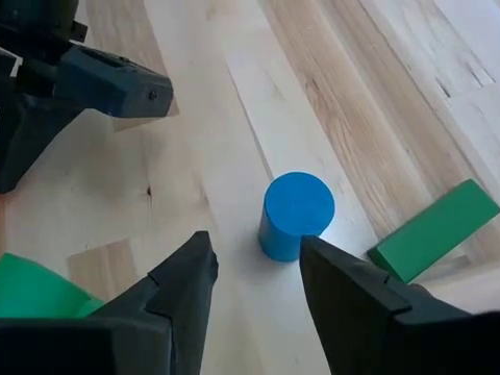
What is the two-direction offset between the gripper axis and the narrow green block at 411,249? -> Right: 3.4 inches; down: 1.5 inches.
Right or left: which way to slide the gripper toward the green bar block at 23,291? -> Left.
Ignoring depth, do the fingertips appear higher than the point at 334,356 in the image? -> Yep.
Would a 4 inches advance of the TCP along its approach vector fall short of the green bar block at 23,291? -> Nope.
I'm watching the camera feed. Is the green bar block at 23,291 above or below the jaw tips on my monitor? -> Below.
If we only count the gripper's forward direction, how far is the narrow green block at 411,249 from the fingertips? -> 2.4 inches.
